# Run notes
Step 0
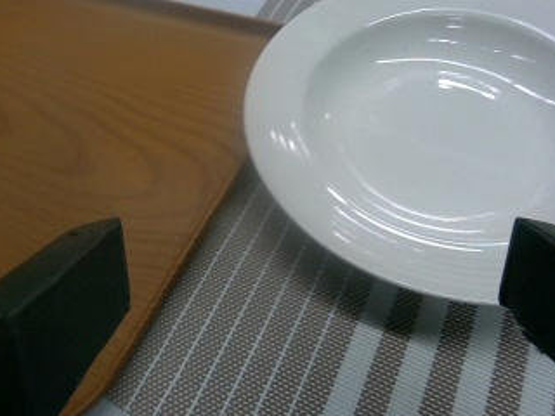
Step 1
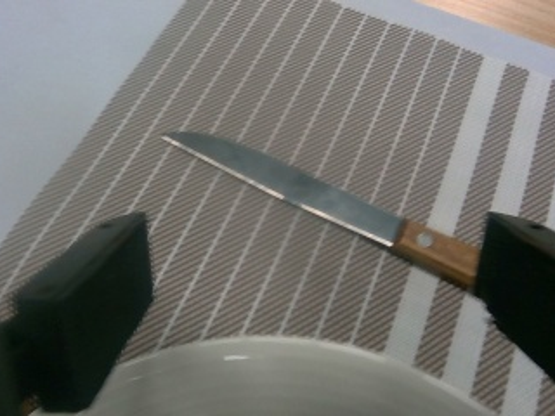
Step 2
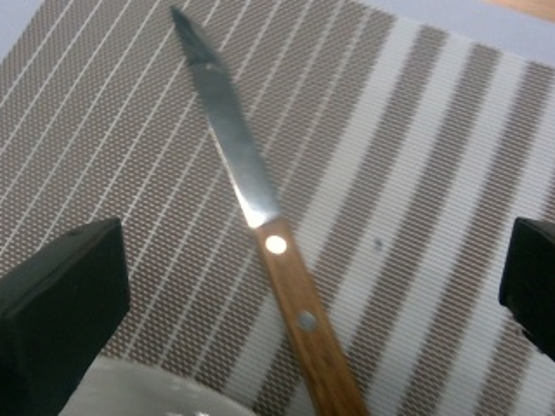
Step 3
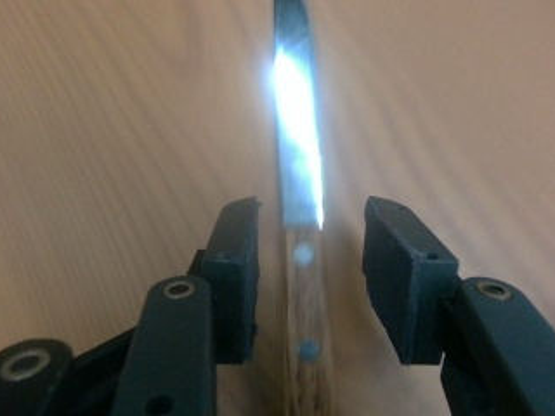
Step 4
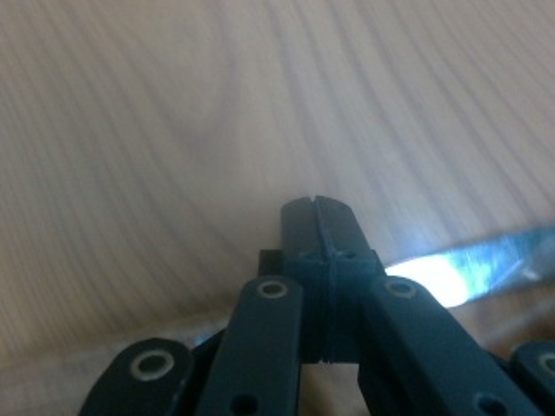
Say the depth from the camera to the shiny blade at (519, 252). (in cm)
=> It's roughly 10.8 centimeters from the lens.
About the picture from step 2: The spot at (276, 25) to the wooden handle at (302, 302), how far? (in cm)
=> Just about 11.7 centimeters.
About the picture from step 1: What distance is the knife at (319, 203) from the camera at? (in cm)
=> Maybe 15.8 centimeters.
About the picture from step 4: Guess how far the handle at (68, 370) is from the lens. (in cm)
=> Somewhere near 11.4 centimeters.
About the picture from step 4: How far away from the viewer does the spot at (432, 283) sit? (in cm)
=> 10.9 centimeters or so.
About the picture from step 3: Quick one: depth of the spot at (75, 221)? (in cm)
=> It's 13.7 centimeters away.
